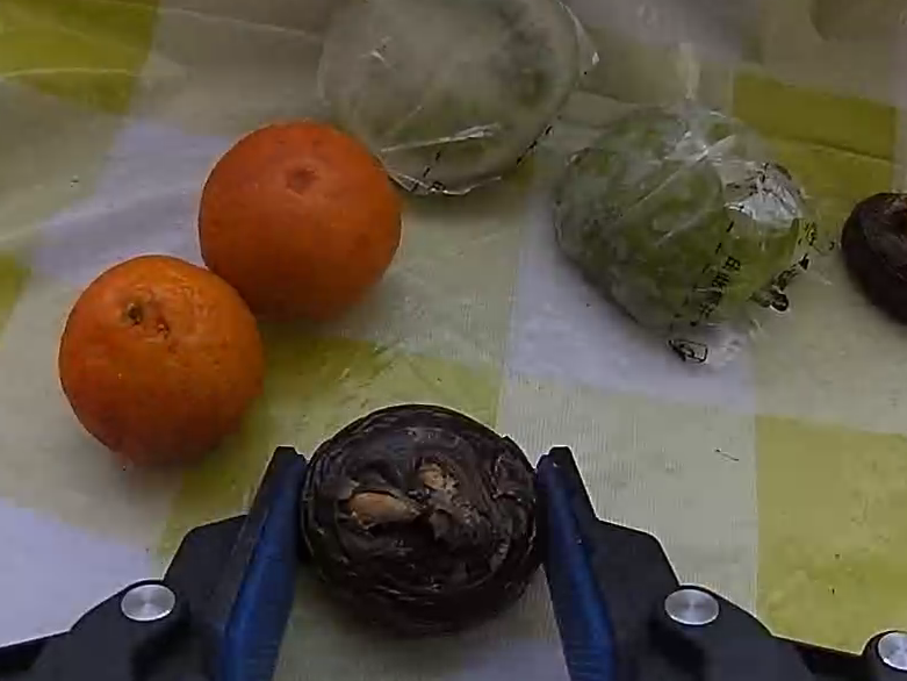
How wide must the gripper open to fit around the dark brown round fruit located at 420,531? -> Probably around 3.6 cm.
